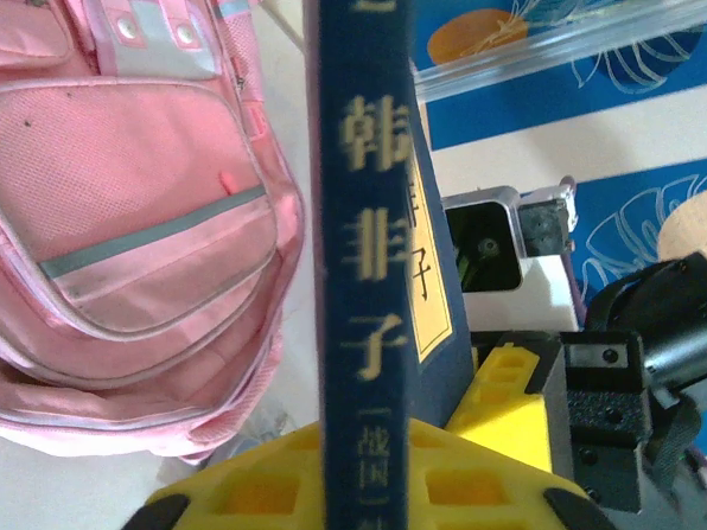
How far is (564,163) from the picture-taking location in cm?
75.1

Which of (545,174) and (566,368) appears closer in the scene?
(566,368)

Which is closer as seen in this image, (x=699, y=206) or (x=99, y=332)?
(x=99, y=332)

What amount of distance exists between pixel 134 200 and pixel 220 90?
0.525ft

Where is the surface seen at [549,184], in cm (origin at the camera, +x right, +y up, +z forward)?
(31.9, 13.1, 75.4)

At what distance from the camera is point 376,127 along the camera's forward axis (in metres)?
0.05

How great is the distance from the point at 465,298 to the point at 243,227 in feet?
0.66

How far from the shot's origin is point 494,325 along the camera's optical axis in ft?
0.69

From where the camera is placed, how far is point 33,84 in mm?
235

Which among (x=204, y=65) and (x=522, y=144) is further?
(x=522, y=144)

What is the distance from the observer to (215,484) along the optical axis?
2.78 inches

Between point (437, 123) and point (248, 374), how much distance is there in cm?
65.4

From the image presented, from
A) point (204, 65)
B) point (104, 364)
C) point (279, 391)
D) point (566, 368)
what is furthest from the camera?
point (279, 391)

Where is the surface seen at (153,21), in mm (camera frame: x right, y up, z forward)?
(-142, 173, 331)

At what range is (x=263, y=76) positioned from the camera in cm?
58.4

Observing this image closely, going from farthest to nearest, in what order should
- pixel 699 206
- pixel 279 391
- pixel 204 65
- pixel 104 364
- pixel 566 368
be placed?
pixel 699 206 > pixel 279 391 > pixel 204 65 > pixel 104 364 > pixel 566 368

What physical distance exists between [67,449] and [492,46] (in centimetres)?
80.8

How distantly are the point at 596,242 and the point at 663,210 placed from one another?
102 mm

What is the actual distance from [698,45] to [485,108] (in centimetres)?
31.7

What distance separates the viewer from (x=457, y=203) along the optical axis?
0.20 m

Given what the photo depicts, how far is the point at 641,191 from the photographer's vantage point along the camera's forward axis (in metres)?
0.70

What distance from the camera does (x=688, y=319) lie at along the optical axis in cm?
21.7

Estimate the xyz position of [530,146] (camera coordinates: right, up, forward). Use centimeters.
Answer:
(29.7, 19.8, 77.6)
